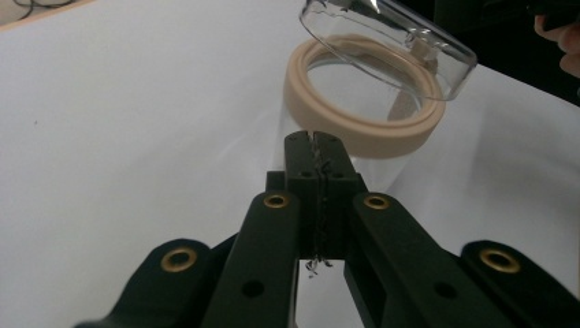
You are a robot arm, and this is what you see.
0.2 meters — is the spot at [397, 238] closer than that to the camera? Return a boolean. true
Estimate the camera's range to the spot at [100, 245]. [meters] The spot at [100, 245] sits about 0.172 meters away.
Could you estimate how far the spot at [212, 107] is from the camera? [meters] Roughly 0.253 meters.
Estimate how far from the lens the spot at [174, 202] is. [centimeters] Somewhere near 19.5 centimeters.
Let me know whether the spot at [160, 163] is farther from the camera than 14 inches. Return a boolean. false
